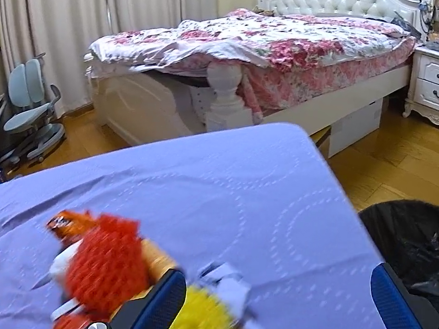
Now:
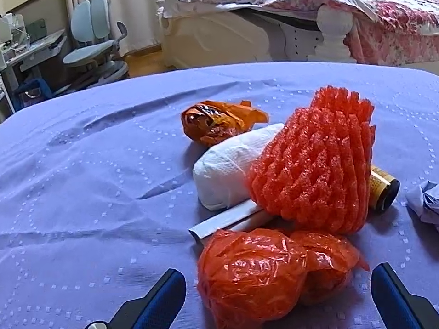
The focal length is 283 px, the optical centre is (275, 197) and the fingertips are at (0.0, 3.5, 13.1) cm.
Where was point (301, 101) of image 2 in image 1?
[144, 190]
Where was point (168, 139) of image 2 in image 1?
[50, 239]
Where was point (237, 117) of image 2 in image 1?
[81, 225]
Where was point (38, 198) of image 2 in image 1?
out of view
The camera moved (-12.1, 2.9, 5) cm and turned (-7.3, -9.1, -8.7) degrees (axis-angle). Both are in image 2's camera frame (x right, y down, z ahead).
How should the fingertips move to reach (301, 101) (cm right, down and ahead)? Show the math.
Match in image 1: (144, 190)
Lens distortion: too large to triangulate
Depth ≈ 26.9 cm
Right of the camera ≈ 2.6 cm
Down from the camera ≈ -9.5 cm
Offset = (right, down, depth) - fingertips = (2.6, -9.5, 26.9) - (0.0, 3.5, 13.1) = (2.6, -13.0, 13.8) cm
Would the fingertips close on that exact spot? no
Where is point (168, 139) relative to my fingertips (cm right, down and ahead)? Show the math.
Match in image 1: (50, 239)
Lens distortion: too large to triangulate
Depth ≈ 23.3 cm
Right of the camera ≈ -9.4 cm
Down from the camera ≈ -5.1 cm
Offset = (right, down, depth) - fingertips = (-9.4, -5.1, 23.3) - (0.0, 3.5, 13.1) = (-9.4, -8.6, 10.2) cm
Would the fingertips close on that exact spot? no
